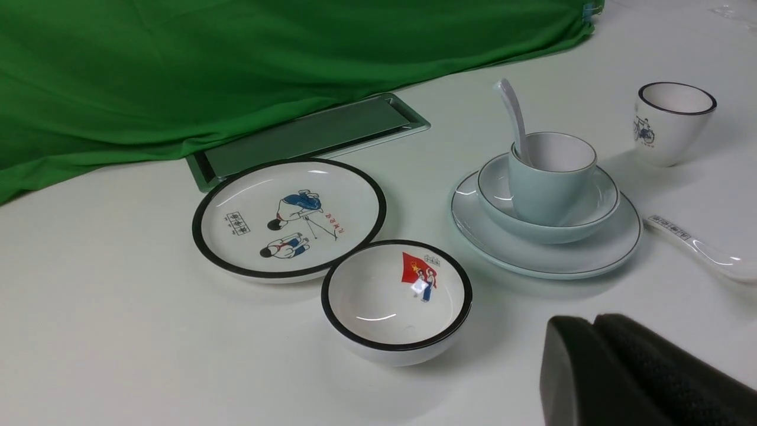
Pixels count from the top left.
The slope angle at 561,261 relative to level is 2°.
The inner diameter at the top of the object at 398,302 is 106 millimeters.
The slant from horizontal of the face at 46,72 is 84°.
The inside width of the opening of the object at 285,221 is 175 millimeters.
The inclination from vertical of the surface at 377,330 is 60°.
